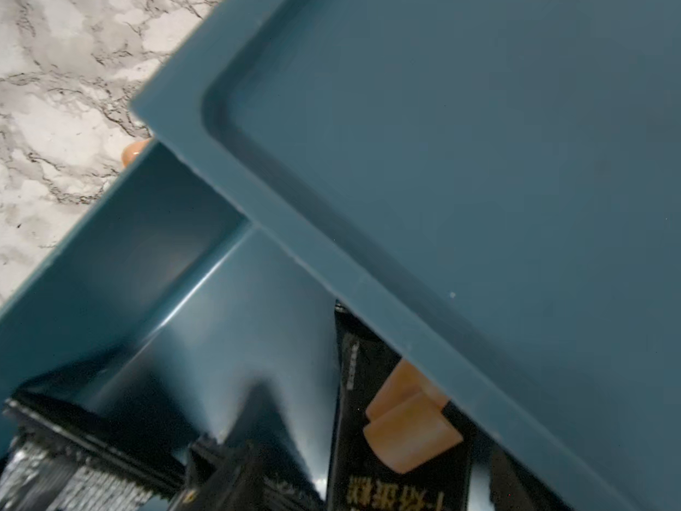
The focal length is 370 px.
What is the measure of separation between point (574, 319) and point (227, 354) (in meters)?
0.114

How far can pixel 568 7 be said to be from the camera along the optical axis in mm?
68

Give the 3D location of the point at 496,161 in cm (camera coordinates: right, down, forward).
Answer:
(2.9, -1.6, 6.6)

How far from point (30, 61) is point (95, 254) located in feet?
1.176

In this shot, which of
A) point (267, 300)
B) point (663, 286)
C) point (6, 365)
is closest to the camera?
point (663, 286)

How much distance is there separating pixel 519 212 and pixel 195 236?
0.318 ft

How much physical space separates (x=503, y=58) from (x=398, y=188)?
3.2 cm

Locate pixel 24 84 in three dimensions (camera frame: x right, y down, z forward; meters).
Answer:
(-0.271, -0.137, 0.340)

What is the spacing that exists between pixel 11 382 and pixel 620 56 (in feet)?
0.533

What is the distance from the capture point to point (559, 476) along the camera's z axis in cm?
5.7

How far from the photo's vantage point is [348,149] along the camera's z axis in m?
0.068

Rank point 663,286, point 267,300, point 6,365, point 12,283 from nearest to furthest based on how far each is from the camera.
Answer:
1. point 663,286
2. point 6,365
3. point 267,300
4. point 12,283

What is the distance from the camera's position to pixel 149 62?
0.332 metres

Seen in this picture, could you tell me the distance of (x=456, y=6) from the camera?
0.070 metres

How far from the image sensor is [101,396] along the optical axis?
0.139 meters

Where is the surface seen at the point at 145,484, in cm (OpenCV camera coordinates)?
(-5.9, 6.5, 11.7)

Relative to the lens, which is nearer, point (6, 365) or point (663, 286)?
point (663, 286)

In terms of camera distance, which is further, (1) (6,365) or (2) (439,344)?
(1) (6,365)

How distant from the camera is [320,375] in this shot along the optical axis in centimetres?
13.0

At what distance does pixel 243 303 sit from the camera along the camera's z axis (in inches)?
5.41

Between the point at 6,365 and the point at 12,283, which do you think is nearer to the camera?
the point at 6,365

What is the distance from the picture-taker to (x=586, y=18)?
0.068 m

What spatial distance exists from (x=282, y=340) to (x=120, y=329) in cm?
5.3
